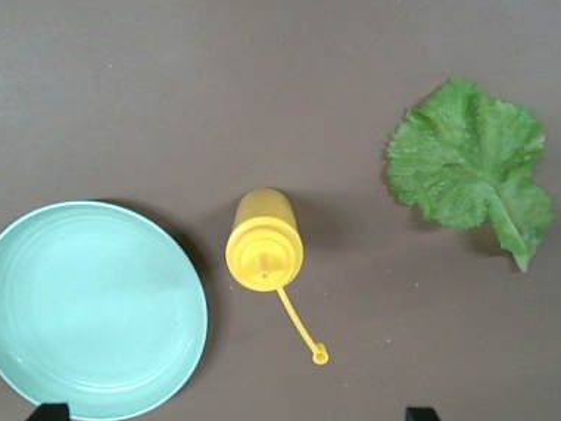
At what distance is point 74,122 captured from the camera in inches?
18.61

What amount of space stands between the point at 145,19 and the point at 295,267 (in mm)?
246

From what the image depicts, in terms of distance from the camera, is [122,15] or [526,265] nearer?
[122,15]

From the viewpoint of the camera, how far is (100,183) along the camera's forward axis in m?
0.483

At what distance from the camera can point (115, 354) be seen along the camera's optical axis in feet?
1.661

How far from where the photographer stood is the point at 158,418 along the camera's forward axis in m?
0.526

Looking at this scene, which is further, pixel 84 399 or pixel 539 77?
pixel 84 399

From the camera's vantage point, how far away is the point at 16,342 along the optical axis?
49.9cm

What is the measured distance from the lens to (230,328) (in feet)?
1.665

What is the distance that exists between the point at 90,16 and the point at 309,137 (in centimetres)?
20.1

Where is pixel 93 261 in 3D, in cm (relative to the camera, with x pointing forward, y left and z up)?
(49.0, 16.1, -4.4)

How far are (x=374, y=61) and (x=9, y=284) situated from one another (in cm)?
36.1

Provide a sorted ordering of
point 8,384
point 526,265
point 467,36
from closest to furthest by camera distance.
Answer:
point 467,36 → point 526,265 → point 8,384

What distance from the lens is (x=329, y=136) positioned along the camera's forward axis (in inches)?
18.60

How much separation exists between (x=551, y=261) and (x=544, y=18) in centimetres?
20.3

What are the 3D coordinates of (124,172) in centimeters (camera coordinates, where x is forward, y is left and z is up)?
(48.1, 13.2, 3.2)

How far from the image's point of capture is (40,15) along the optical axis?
0.456 meters

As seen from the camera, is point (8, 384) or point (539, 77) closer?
point (539, 77)

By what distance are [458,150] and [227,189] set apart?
193mm

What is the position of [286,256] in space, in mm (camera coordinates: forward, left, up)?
(341, -3, -28)

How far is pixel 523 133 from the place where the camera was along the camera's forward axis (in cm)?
45.3

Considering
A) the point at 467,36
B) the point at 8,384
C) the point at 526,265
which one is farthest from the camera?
the point at 8,384

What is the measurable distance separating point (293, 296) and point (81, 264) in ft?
0.609
